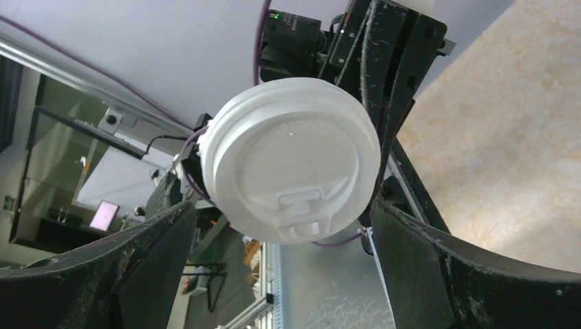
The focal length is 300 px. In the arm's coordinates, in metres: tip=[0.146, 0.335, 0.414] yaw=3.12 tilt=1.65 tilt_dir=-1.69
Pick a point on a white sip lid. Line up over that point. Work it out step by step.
White sip lid: at (291, 153)
Spot straight below the gripper: (282, 207)
Gap right in the image: about 0.027 m
Gap up in the image: about 0.006 m
Image right, in the arm's axes = (cos(yaw), sin(yaw)) = (cos(3.12), sin(3.12)) = (-1.000, 0.022)
Image up, in the arm's axes = (-sin(yaw), cos(yaw)) = (-0.022, -1.000)
Move = gap right * image right + gap up * image up = 0.027 * (-1.000, 0.022) + 0.006 * (-0.022, -1.000) = (-0.027, -0.005) m
Goal = tip + move = (0.146, 0.335) + (-0.027, -0.005) = (0.119, 0.330) m
Distance to move = sqrt((-0.027)^2 + (-0.005)^2) = 0.027 m
Lined up before the move (within 0.02 m)? 0.027 >= 0.02, so no
